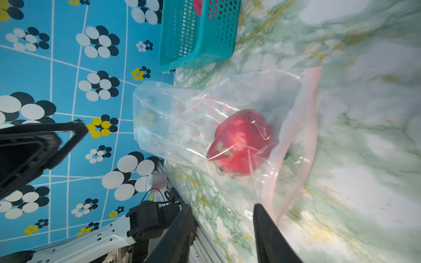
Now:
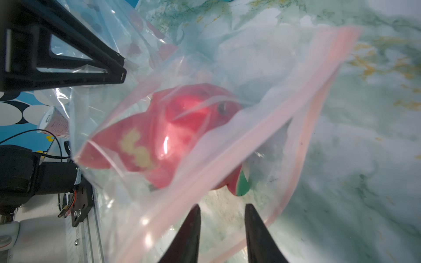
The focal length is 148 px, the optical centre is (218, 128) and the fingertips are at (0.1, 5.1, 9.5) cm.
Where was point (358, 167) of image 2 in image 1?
[340, 110]
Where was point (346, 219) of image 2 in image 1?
[347, 142]
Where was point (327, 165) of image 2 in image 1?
[324, 118]
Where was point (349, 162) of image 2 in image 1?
[334, 109]
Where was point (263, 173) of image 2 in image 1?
[294, 142]
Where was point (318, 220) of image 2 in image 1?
[333, 151]
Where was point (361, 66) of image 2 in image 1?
[316, 56]
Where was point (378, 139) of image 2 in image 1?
[342, 89]
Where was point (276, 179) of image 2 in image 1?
[302, 142]
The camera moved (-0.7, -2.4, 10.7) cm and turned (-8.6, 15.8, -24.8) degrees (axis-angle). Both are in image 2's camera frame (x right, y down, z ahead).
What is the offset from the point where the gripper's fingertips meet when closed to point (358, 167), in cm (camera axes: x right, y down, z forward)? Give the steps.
In image 1: (340, 110)
Lens distortion: small
Corrected for the turn = (340, 110) rotated by (8.6, -15.8, 24.8) degrees = (285, 130)
Disparity in x = 285 - 358 = -73 px
Pixels from centre = 285 - 218 = 67 px
Depth = (focal length * move right - pixels from centre * move ahead) / disparity = (148 * (-0.7) - 67 * 10.7) / (-73) = (-103.6 - 716.9) / (-73) = -820.5 / (-73) = 11.2 cm
Right of the camera ~ 10.6 cm
Down from the camera ~ 2.8 cm
From the fingertips = (right, down, depth) - fingertips = (10.6, 2.8, 11.2) - (0.1, 5.1, 9.5) = (10.5, -2.3, 1.7) cm
Between the fingers? no
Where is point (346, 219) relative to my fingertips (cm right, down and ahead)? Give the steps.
In image 1: (347, 142)
Lens distortion: small
Corrected for the turn = (347, 142) rotated by (8.6, -15.8, 24.8) degrees = (277, 155)
Disparity in x = 277 - 346 = -69 px
Pixels from centre = 277 - 218 = 59 px
Depth = (focal length * move right - pixels from centre * move ahead) / disparity = (148 * (-0.7) - 59 * 10.7) / (-69) = (-103.6 - 631.3) / (-69) = -734.9 / (-69) = 10.7 cm
Right of the camera ~ 9.3 cm
Down from the camera ~ 6.2 cm
From the fingertips = (right, down, depth) - fingertips = (9.3, 6.2, 10.7) - (0.1, 5.1, 9.5) = (9.2, 1.1, 1.2) cm
Between the fingers? no
